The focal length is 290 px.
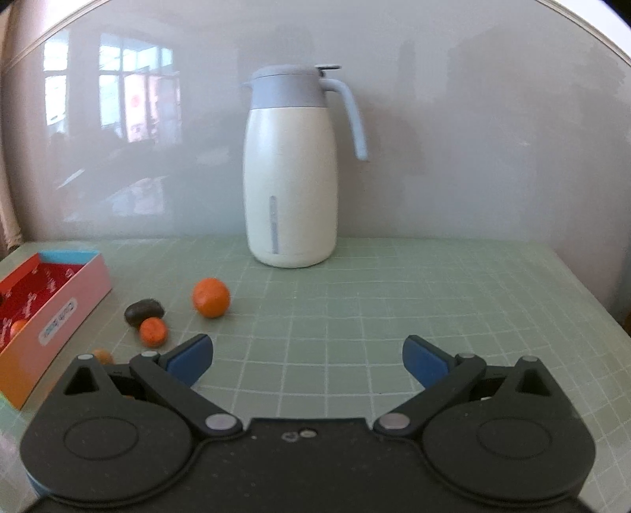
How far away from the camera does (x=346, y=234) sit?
0.52 meters

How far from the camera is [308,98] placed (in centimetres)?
31.3

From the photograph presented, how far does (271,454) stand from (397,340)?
0.26 m

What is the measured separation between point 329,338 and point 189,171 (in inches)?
15.23

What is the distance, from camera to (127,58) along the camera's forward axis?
1.206 ft

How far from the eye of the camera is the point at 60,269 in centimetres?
34.7

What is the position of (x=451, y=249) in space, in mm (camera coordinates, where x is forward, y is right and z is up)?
(455, 238, 34)

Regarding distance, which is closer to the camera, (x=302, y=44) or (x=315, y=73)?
(x=315, y=73)

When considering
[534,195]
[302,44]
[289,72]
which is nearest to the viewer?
[289,72]

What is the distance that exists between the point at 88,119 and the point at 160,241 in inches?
12.90

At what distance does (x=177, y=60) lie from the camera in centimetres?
37.8

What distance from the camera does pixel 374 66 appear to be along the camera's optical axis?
0.38 meters

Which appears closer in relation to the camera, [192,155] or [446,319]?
[446,319]

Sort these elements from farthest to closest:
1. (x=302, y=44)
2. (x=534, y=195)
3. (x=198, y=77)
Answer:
(x=534, y=195) > (x=198, y=77) > (x=302, y=44)

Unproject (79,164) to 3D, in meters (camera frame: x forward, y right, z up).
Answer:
(0.469, -0.503, 0.229)

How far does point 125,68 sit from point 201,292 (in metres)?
0.47

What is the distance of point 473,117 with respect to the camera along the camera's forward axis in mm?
395

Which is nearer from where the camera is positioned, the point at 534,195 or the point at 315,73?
the point at 315,73

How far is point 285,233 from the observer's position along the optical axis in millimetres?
375

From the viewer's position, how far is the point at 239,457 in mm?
46

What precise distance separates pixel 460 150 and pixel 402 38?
0.21 meters

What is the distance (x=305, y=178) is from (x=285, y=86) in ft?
0.39

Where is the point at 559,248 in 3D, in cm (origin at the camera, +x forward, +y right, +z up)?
(48.4, 55.9, 4.6)
